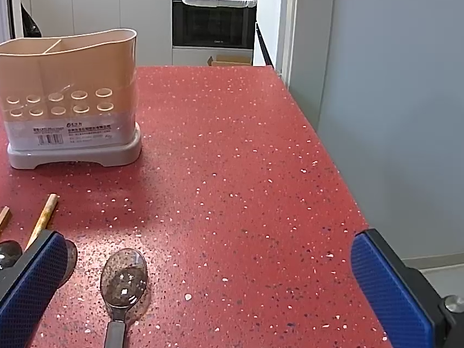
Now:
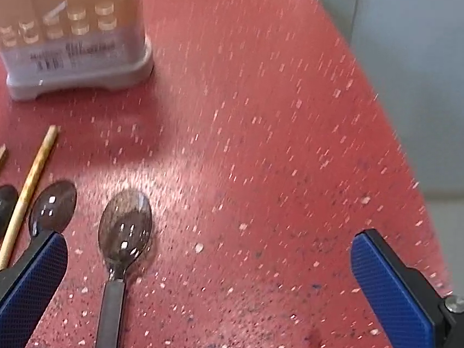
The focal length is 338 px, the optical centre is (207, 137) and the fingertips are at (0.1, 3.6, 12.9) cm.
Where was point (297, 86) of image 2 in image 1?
[268, 167]
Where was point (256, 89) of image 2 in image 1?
[232, 169]
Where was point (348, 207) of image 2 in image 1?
[315, 262]
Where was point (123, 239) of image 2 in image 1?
[123, 286]
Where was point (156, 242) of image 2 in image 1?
[151, 293]
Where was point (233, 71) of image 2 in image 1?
[212, 154]
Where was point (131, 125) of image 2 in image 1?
[124, 198]
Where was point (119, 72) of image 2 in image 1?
[113, 150]
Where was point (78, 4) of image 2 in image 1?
[81, 86]
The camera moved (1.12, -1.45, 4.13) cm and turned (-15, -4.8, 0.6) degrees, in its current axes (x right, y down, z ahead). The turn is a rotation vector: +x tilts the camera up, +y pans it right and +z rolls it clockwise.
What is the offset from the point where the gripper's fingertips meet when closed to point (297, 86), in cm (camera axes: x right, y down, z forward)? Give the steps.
In image 1: (268, 167)
Lens distortion: too large to triangulate
Depth ≈ 30.7 cm
Right of the camera ≈ 8.4 cm
Down from the camera ≈ -4.8 cm
From the fingertips = (right, down, depth) − fingertips = (8.4, -4.8, 30.7) − (0.1, 3.6, 12.9) = (8.3, -8.4, 17.8) cm
If I closed now, would that point be between the fingertips? no
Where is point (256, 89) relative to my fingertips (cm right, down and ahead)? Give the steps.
In image 1: (232, 169)
Lens distortion: too large to triangulate
Depth ≈ 30.7 cm
Right of the camera = (x − centre x) × depth / focal length = (256 − 207) × 30.7 / 338 = 4.5 cm
Down from the camera = (y − centre y) × depth / focal length = (89 − 137) × 30.7 / 338 = -4.4 cm
From the fingertips = (right, down, depth) − fingertips = (4.5, -4.4, 30.7) − (0.1, 3.6, 12.9) = (4.4, -8.0, 17.8) cm
If I closed now, would that point be between the fingertips? no
